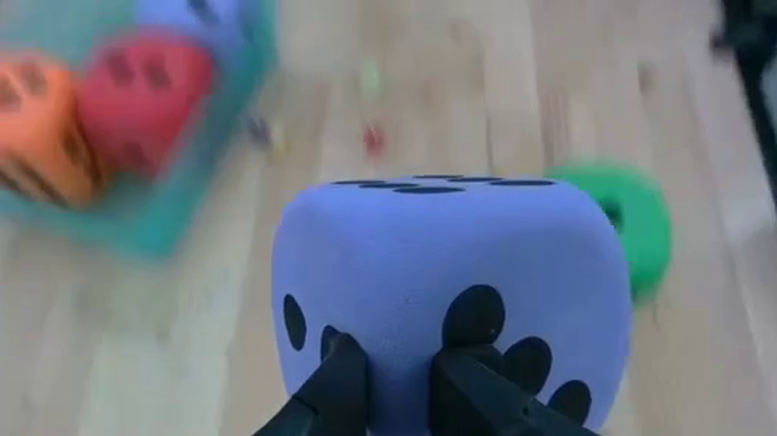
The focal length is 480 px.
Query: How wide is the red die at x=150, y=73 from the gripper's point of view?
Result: 7.3 cm.
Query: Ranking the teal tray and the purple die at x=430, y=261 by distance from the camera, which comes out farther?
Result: The teal tray.
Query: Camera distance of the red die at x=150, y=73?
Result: 31.7 cm.
